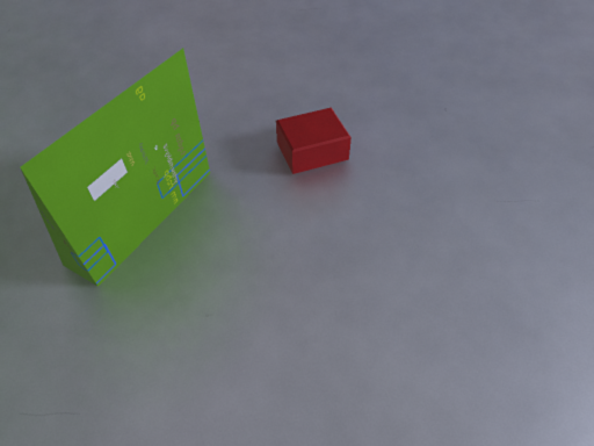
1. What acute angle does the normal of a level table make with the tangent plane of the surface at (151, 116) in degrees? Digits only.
0
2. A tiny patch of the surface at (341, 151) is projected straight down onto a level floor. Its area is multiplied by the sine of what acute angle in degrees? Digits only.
0
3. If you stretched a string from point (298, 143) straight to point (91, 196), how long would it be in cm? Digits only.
12.8
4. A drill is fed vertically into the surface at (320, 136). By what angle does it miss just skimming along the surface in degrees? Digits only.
89
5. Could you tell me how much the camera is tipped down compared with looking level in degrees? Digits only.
51
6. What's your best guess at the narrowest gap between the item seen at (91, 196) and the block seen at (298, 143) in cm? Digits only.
5.1
